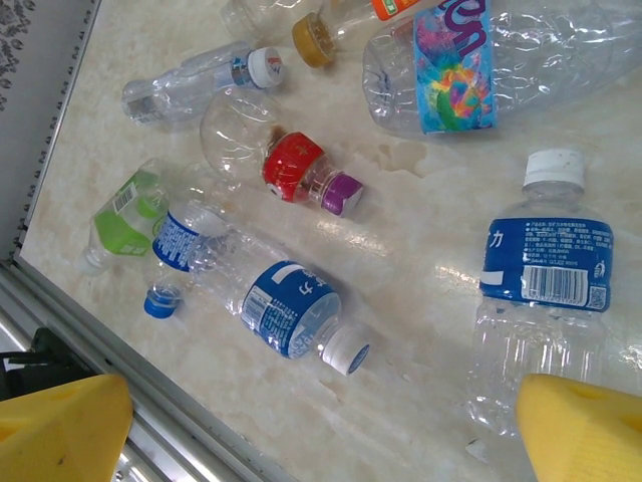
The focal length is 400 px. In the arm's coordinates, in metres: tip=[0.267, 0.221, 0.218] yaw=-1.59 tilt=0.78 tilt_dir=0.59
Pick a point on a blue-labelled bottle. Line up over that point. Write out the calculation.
Blue-labelled bottle: at (545, 283)
Where the gripper would land: (470, 340)
Offset right in the picture: about 0.049 m
Offset up in the picture: about 0.034 m
Picture right, in the arm's axes = (cos(yaw), sin(yaw)) = (cos(-1.59), sin(-1.59)) = (-0.019, -1.000)
Picture up, in the arm's axes = (-sin(yaw), cos(yaw)) = (1.000, -0.019)
Move = offset right * picture right + offset up * picture up = 0.049 * (-0.019, -1.000) + 0.034 * (1.000, -0.019) = (0.033, -0.050) m
Goal = tip + move = (0.267, 0.221) + (0.033, -0.050) = (0.300, 0.171) m
Length of the move = sqrt(0.033^2 + (-0.050)^2) = 0.060 m
Lined up before moving (within 0.02 m)? 0.060 >= 0.02, so no
